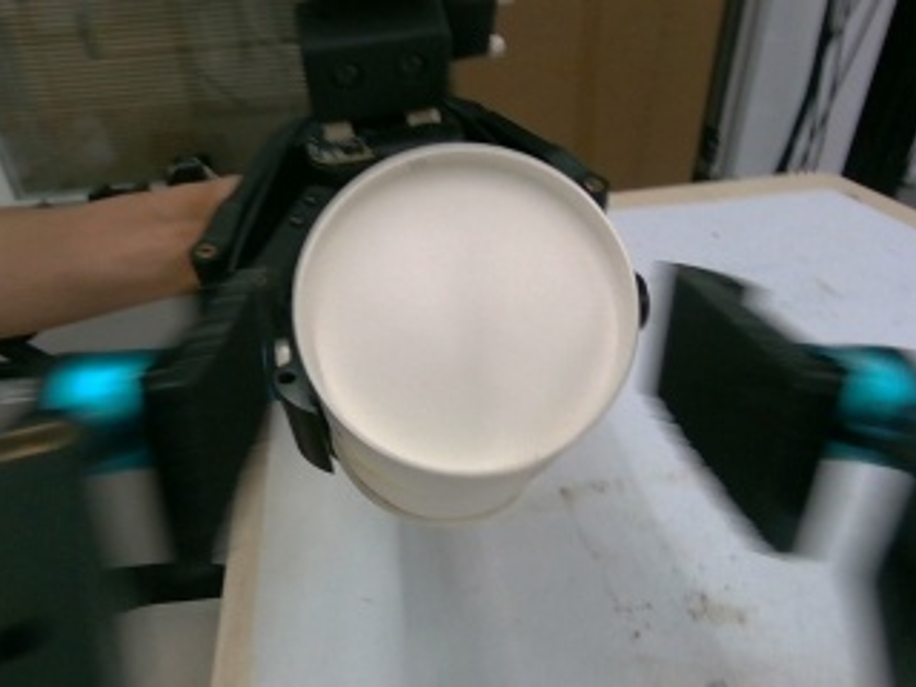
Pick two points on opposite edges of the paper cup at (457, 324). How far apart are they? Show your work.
Physical size ≈ 5.2 cm
Edges: (335, 198), (570, 441)
Apparent size = √((570 - 335)² + (441 - 198)²) = 338 px
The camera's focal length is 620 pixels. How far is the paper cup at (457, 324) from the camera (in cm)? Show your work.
Distance from the camera = focal length · physical size / apparent size = 620 · 5.2 / 338 = 9.5 cm
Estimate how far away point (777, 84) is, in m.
1.776
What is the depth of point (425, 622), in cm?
24.1
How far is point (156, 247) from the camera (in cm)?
32.2
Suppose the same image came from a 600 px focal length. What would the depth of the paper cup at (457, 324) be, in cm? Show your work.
Distance from the camera = focal length · physical size / apparent size = 600 · 5.2 / 338 = 9.2 cm
